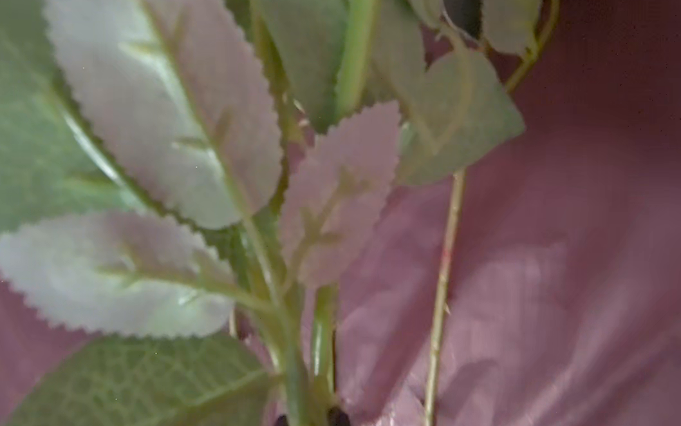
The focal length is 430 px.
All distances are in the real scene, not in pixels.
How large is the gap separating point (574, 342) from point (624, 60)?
0.087 m

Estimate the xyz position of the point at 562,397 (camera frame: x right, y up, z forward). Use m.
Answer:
(0.075, -0.058, 0.158)

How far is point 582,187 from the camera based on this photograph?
0.488ft

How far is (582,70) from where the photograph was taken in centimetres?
14.5

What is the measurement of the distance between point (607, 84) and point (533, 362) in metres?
0.090

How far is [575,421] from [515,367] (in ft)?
0.075

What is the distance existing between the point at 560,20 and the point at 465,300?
0.096 meters

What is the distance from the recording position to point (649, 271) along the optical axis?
143 mm

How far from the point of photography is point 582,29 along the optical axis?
144 mm

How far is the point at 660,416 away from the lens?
14.6 cm

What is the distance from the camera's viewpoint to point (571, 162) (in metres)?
0.149

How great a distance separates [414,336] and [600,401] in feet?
0.206

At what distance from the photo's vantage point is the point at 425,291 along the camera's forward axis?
175 mm

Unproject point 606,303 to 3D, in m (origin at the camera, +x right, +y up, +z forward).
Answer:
(0.085, -0.027, 0.149)

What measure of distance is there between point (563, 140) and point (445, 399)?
0.325 feet

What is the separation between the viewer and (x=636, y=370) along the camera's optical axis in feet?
0.484

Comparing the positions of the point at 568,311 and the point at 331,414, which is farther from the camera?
the point at 568,311

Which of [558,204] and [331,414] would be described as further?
[558,204]

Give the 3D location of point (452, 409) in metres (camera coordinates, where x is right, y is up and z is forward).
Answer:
(0.042, -0.070, 0.174)

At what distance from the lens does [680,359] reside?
0.142 meters
